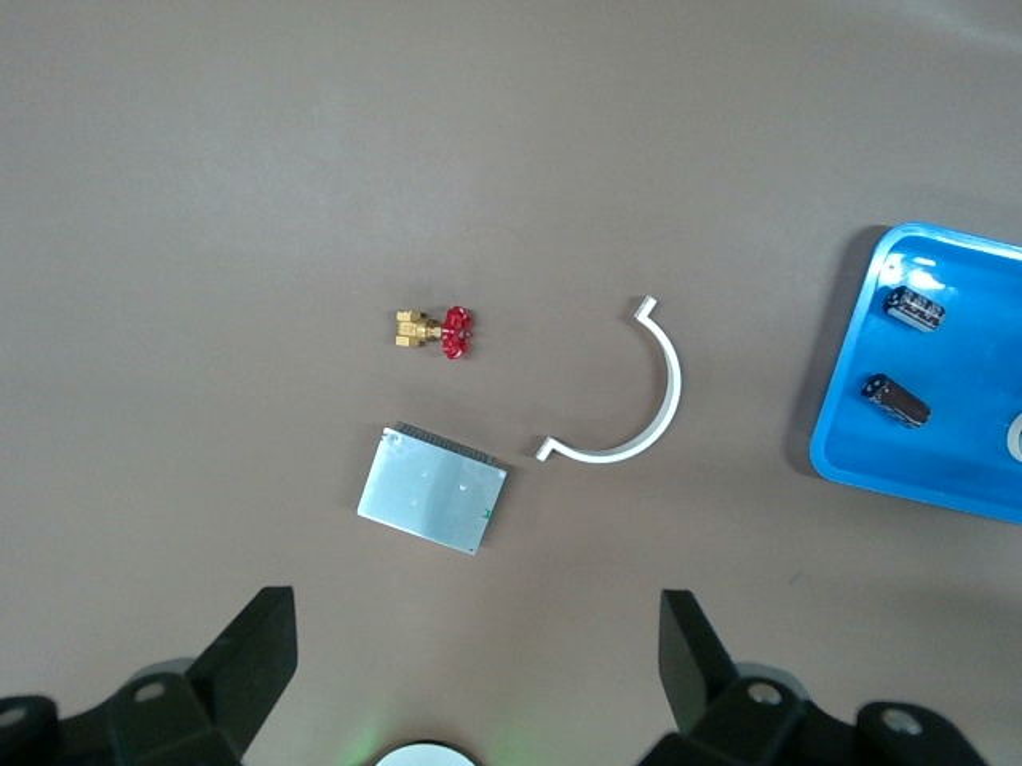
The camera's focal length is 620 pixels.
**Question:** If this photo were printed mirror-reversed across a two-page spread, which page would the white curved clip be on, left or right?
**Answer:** left

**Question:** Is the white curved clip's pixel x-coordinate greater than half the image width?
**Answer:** yes

